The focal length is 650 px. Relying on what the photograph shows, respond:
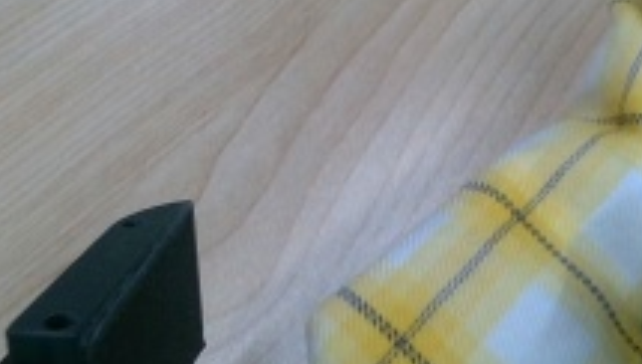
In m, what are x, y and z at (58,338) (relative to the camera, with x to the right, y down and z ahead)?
(-0.025, 0.015, 0.064)

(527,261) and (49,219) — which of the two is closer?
(527,261)

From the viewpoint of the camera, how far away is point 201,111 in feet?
0.531

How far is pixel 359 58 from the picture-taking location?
16.8cm

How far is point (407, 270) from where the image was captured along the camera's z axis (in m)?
0.099

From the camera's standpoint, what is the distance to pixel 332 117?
0.159m

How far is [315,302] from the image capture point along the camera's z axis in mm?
136

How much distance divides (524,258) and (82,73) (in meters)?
0.122

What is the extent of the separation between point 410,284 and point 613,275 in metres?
0.029

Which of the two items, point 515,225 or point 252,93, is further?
point 252,93

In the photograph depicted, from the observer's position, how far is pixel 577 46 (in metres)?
0.168

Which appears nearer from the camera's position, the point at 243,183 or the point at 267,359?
the point at 267,359

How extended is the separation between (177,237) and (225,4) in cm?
10.8

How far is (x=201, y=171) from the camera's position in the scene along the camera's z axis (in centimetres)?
15.3

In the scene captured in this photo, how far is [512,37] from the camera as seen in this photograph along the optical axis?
17.1cm

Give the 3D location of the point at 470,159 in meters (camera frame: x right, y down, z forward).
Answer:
(0.035, -0.005, 0.152)

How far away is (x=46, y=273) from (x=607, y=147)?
11.6 cm

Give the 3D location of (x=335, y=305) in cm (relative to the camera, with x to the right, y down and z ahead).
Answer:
(0.2, 1.9, 9.7)

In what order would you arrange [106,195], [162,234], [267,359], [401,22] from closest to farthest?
[162,234] < [267,359] < [106,195] < [401,22]

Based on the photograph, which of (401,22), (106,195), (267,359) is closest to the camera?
(267,359)

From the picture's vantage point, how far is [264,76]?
0.547 ft

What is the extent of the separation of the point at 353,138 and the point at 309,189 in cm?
1.7

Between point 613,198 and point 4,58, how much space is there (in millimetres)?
151
